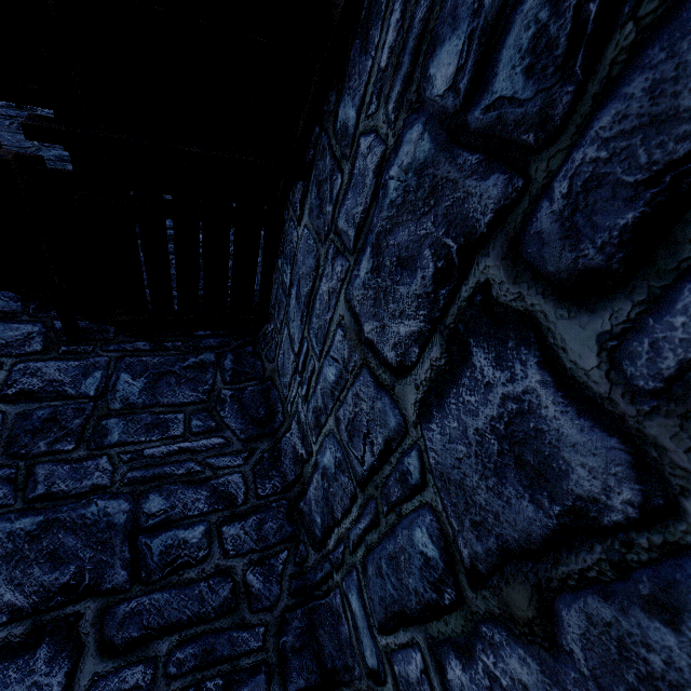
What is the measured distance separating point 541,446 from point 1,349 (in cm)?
524

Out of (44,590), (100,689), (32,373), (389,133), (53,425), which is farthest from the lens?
(32,373)

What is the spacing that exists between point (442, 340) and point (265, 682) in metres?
3.00

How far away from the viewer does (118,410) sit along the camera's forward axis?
12.2 ft

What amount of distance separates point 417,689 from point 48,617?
2694mm

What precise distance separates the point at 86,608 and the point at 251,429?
75.0 inches

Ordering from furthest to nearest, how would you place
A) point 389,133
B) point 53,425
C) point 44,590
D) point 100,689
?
point 53,425
point 44,590
point 100,689
point 389,133

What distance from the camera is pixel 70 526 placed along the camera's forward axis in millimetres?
2928

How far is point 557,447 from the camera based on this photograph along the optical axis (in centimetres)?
94

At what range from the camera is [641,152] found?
2.43ft

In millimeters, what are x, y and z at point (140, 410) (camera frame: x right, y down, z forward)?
(-2239, 715, 3781)

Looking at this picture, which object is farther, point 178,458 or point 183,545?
point 178,458

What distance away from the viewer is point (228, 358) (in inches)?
180

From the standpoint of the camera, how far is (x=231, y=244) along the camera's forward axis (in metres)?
6.28

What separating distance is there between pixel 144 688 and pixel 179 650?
0.26 metres

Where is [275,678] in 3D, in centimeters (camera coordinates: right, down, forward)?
(-53, 253, 262)

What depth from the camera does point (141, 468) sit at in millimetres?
3389

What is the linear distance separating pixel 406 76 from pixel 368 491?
2098mm

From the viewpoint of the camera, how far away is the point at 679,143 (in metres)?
0.68

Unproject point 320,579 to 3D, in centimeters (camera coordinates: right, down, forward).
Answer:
(-21, 194, 286)

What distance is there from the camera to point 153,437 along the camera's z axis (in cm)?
362

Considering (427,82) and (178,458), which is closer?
(427,82)

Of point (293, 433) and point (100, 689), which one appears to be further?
point (293, 433)
